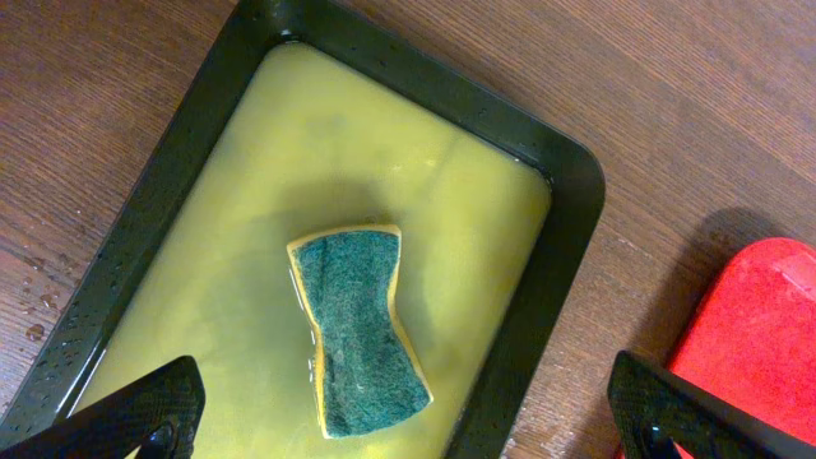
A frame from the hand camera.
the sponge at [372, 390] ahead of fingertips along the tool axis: 2.5 inches.
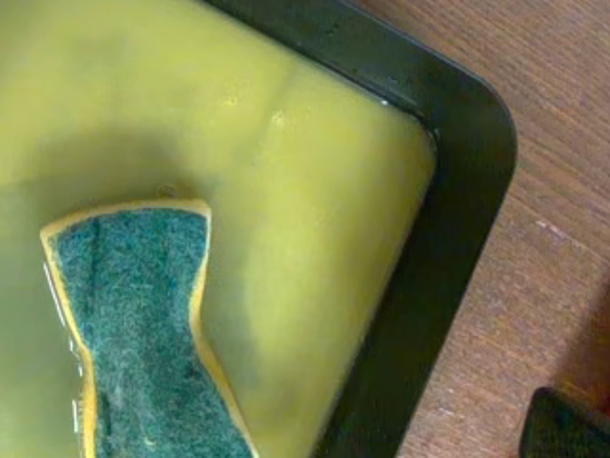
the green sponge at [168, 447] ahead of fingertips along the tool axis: 2.5 inches.
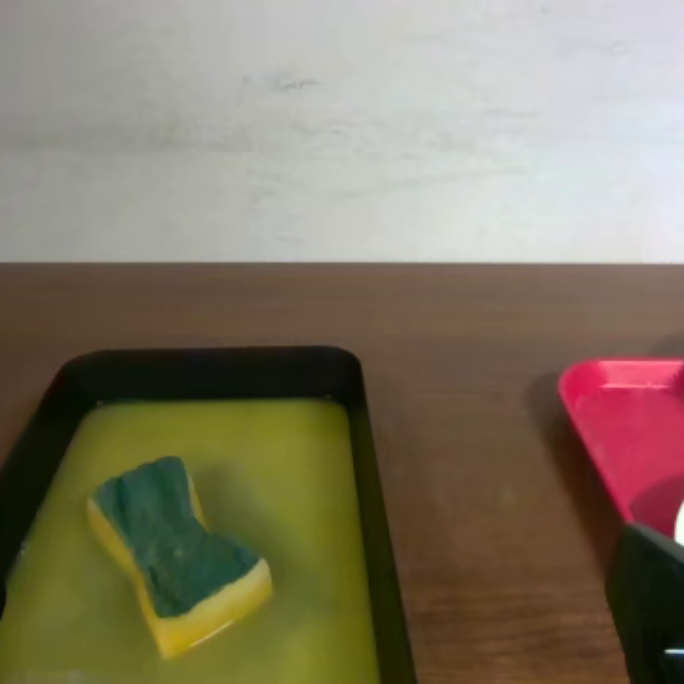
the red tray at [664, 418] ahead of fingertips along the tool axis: 10.4 inches.
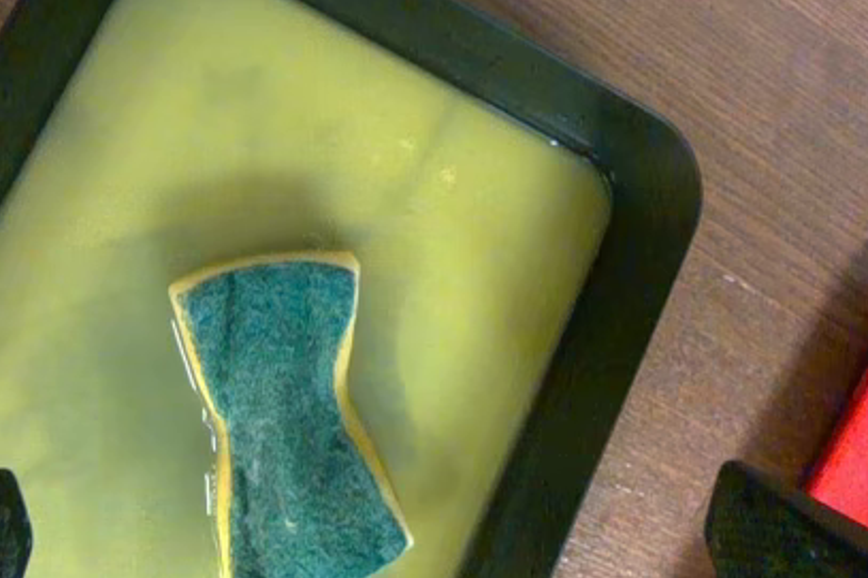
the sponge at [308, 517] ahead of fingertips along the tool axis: 2.5 inches.
